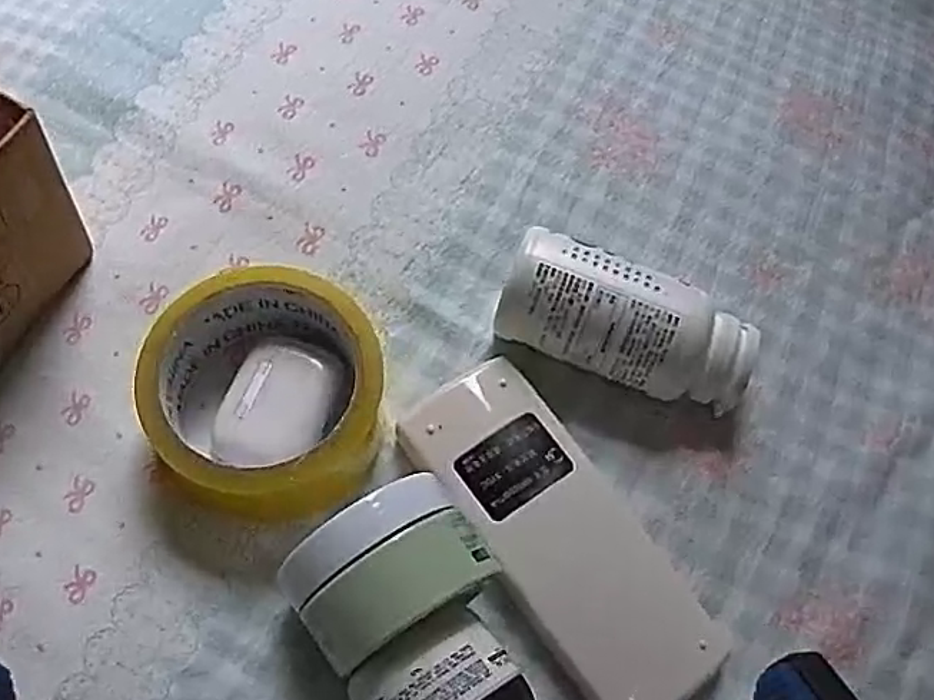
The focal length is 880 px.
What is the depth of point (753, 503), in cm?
34.3
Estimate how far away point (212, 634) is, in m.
0.325
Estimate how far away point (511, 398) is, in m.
0.348
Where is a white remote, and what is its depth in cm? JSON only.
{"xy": [561, 561], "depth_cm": 32.1}
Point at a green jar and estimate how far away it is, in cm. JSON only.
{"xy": [384, 577], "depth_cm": 27.7}
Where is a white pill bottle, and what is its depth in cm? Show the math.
Pixel: (620, 321)
Endpoints: (608, 380), (651, 270)
Size in the image = sqrt((651 - 608)^2 + (380 - 270)^2) = 118 px
True size ≈ 4.8 cm
Depth = focal length * true size / size in the image = 880 * 4.8 / 118 = 35.8 cm
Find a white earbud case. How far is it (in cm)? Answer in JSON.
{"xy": [275, 407], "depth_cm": 34.7}
